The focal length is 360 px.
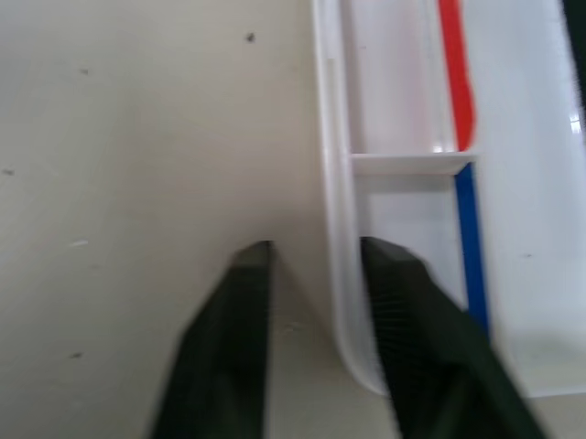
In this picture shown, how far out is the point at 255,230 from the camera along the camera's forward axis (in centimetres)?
11.0

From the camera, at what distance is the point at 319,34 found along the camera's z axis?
11.6cm

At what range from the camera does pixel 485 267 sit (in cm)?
10.3

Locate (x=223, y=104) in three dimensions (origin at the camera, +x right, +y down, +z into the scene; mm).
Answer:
(-22, -38, 121)

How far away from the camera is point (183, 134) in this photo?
120 millimetres

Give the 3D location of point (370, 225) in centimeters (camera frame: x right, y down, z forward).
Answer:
(2.3, 0.2, 10.2)

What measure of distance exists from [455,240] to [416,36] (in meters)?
0.073

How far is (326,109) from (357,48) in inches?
1.27

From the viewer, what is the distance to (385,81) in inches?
4.90

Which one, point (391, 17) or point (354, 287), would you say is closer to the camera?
point (354, 287)

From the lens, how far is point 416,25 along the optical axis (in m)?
0.125

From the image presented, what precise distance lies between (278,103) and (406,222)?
56mm

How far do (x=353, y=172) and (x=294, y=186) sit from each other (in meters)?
0.019

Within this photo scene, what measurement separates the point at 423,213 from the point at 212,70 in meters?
0.084

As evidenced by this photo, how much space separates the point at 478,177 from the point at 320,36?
6.8 centimetres

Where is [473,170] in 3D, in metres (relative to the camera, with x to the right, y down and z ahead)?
(0.058, -0.015, 0.112)

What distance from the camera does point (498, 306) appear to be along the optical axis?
0.331ft

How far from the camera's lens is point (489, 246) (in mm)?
105

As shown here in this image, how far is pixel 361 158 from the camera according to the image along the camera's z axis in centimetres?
10.1
